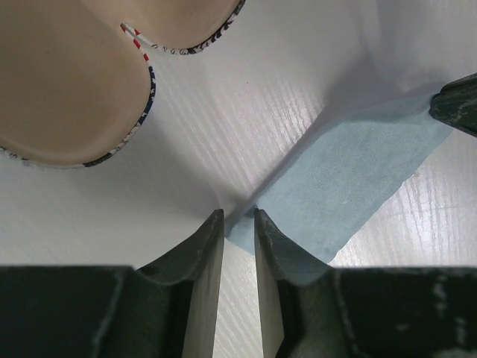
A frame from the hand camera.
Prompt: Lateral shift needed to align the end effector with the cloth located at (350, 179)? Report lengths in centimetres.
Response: right 6.4

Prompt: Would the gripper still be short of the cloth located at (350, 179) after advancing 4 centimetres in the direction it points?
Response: no

